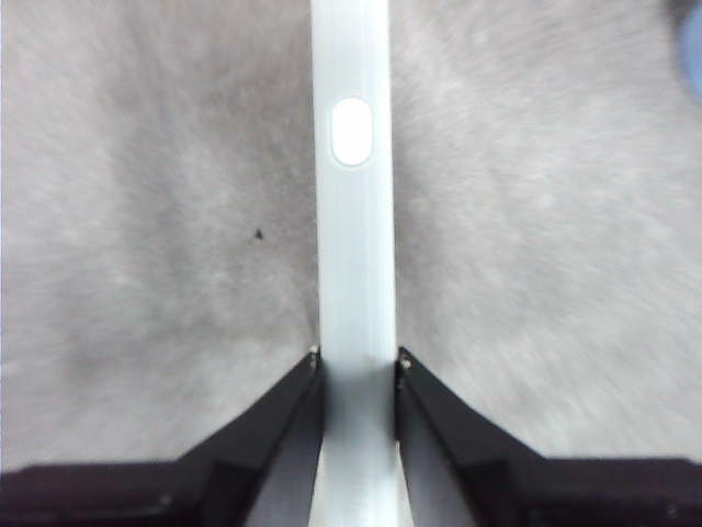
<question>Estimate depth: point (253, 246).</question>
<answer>Approx. 7.7 inches.</answer>
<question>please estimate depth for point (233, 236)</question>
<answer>Approx. 7.7 inches.</answer>
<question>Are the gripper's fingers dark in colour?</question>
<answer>Yes, they are dark.</answer>
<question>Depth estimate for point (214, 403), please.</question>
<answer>Approx. 7.4 inches.</answer>
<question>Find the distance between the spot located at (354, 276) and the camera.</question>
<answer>Approx. 4.6 inches.</answer>
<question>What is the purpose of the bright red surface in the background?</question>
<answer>The background surface is grey, not bright red.</answer>
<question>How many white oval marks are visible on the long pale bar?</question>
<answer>One oval mark</answer>
